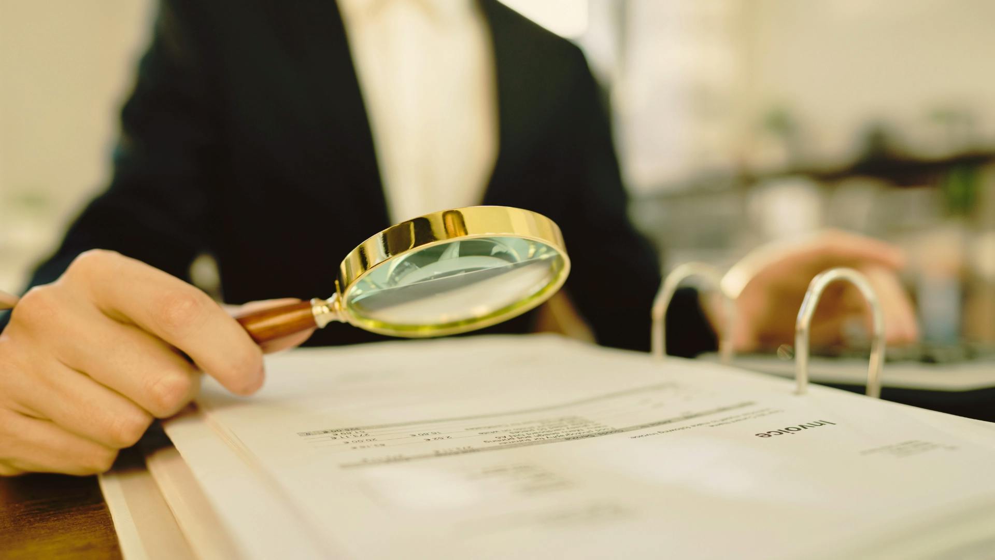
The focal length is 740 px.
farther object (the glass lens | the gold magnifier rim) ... glass lens
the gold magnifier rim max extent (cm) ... 8
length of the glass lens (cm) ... 9
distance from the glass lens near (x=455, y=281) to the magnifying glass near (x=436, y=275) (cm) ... 1
